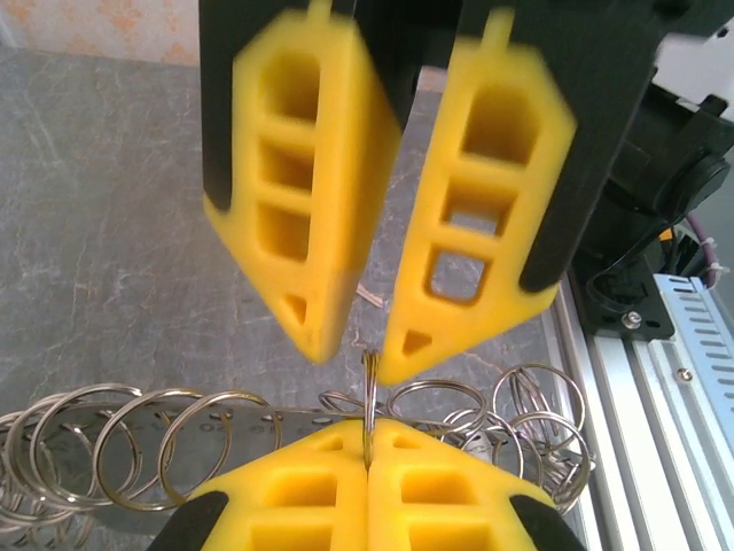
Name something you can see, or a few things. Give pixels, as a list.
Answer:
- keyring (368, 385)

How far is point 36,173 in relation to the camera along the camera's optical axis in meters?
0.429

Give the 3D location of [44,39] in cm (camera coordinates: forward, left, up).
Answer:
(63.9, 45.3, 33.8)

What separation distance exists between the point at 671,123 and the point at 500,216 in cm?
28.3

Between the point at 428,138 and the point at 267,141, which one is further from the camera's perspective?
the point at 428,138

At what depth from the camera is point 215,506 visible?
6.1 cm

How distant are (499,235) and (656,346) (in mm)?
347

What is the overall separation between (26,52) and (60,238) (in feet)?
1.218

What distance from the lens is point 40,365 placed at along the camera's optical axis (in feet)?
0.999

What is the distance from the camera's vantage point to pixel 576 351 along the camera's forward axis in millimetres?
339

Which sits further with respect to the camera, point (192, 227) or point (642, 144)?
point (192, 227)

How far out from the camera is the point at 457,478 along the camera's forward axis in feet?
0.232

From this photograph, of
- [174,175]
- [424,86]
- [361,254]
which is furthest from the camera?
[424,86]

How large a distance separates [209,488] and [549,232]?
0.063 meters

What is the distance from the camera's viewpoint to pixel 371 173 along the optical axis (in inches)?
3.70

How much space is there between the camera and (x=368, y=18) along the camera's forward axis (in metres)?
0.071

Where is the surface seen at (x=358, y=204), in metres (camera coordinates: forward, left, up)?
(0.088, 0.001, 0.014)

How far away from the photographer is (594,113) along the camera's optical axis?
61 millimetres
